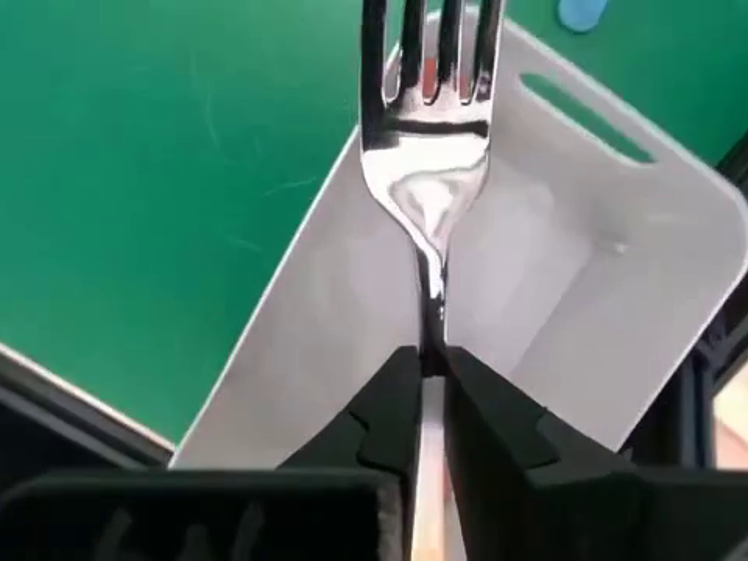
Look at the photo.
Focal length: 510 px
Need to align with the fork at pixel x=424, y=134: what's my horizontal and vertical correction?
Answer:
left 0.2 cm, up 4.8 cm
